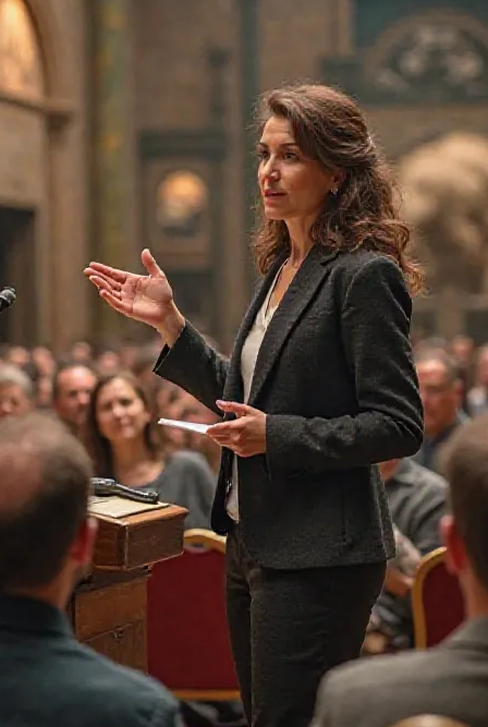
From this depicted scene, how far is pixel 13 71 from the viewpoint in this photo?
20723 millimetres

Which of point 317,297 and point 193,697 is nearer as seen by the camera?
point 317,297

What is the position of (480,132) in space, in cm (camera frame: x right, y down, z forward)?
(335, -326, 2475)

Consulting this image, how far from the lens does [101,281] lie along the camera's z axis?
167 inches

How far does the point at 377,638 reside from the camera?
6.11 meters

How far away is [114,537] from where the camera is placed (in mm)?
3935

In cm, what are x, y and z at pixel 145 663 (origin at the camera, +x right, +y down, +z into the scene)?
(-26, 80, 470)

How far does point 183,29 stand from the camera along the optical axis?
2518 centimetres

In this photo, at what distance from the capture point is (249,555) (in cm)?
377

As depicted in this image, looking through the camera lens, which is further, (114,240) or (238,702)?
(114,240)

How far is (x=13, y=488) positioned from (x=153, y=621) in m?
3.18

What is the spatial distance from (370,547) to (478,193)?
21354 mm

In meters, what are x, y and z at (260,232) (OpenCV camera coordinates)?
(0.04, -0.32, 4.25)

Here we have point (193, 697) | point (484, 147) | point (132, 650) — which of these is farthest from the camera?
point (484, 147)

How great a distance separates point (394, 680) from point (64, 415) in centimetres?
699

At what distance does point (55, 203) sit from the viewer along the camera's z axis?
73.4 ft

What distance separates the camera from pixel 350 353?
3.78 metres

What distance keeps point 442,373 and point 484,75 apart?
56.9ft

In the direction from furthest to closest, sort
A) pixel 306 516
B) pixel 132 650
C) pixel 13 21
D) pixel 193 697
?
pixel 13 21 > pixel 193 697 > pixel 132 650 > pixel 306 516

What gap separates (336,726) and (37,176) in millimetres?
19665

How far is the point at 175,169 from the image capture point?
25.1 metres

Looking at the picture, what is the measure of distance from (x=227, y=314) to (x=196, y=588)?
1937cm

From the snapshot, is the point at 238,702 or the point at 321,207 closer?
the point at 321,207
